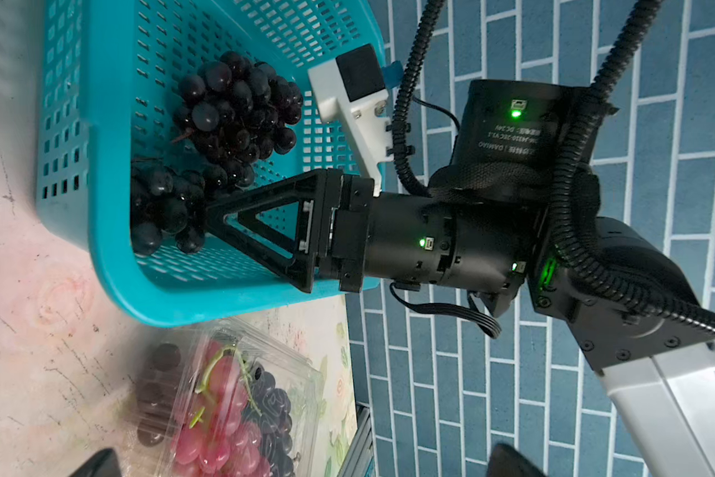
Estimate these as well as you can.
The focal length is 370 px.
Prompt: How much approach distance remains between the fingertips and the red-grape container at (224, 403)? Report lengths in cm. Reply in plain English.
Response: Roughly 10.2 cm ahead of the tips.

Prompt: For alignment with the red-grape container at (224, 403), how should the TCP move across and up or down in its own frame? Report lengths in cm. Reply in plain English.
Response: The gripper should go 5.0 cm left and 10.5 cm down.

